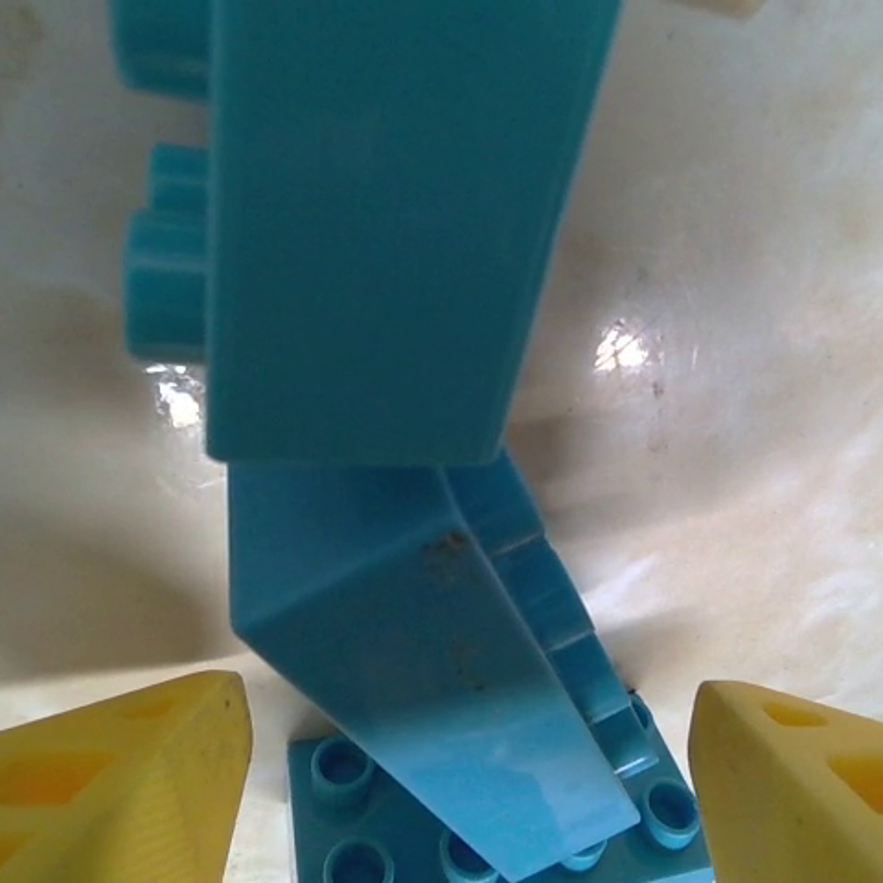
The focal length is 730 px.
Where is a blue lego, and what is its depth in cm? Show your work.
Pixel: (344, 258)
Endpoints: (131, 232), (554, 232)
Apparent span = 554 - 131 = 423 px
Actual span ≈ 2.4 cm
Distance from the camera = focal length × actual span / apparent span = 730 × 2.4 / 423 = 4.1 cm
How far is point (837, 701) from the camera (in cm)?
15.9
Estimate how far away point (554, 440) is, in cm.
9.2
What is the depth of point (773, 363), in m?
0.09
